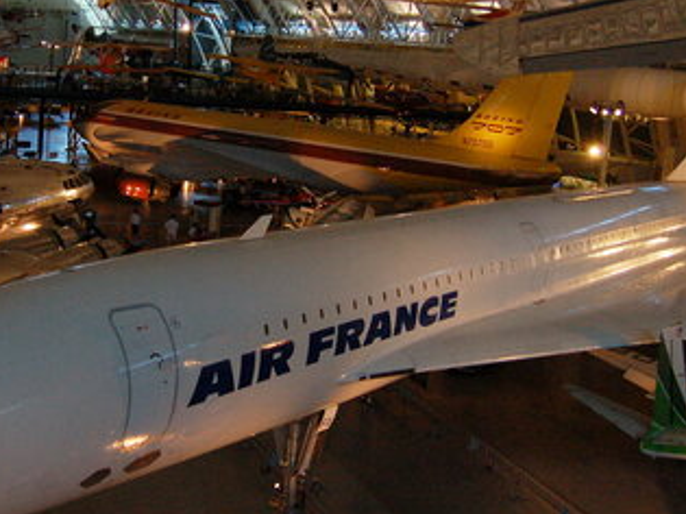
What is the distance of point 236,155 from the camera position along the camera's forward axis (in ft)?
105

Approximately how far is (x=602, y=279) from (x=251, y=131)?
56.2ft

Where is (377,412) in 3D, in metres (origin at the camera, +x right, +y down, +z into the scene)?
(0.59, 2.85, 16.88)

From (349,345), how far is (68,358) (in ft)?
13.9

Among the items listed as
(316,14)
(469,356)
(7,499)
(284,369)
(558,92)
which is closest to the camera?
(7,499)

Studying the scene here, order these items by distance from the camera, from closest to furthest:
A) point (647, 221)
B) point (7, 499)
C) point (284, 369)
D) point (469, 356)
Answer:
point (7, 499) < point (284, 369) < point (469, 356) < point (647, 221)

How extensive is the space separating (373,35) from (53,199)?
41.3 meters

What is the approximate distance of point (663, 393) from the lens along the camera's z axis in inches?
566

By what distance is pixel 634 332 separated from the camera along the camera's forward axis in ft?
51.1

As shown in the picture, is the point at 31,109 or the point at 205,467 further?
the point at 31,109

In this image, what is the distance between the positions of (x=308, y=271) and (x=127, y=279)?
2588mm

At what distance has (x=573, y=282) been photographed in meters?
16.9

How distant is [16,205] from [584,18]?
15.2 m

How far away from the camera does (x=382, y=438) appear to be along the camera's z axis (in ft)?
51.8

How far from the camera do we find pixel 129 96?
44666 millimetres

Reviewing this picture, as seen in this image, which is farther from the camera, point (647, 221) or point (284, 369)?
point (647, 221)

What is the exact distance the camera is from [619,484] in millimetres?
15011

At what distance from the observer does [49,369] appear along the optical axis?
810 centimetres

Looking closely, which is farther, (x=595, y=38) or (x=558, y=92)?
(x=558, y=92)

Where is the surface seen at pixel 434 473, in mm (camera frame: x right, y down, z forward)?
(1393, 3405, 14716)

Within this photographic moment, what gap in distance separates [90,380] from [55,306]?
3.00 feet

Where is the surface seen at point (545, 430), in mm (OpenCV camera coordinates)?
(3556, 3063, 16867)

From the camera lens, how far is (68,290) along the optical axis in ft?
29.8
